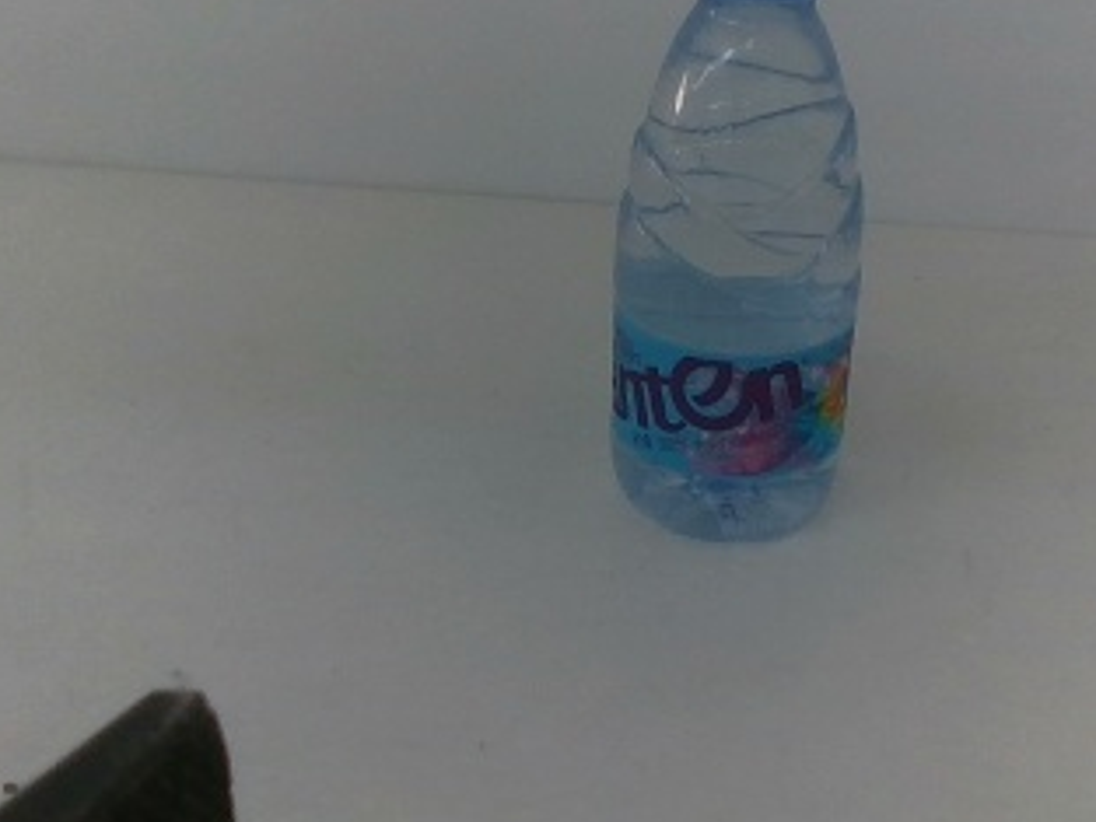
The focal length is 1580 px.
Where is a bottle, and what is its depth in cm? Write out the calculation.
Position in the image: (740, 211)
Endpoints: (618, 217), (859, 225)
Apparent span = √((859 − 618)² + (225 − 217)²) = 241 px
True span ≈ 6.2 cm
Distance from the camera = focal length × true span / apparent span = 1580 × 6.2 / 241 = 40.6 cm
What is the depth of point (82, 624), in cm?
39.7
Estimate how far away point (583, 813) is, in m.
0.347
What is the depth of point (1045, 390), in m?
0.524
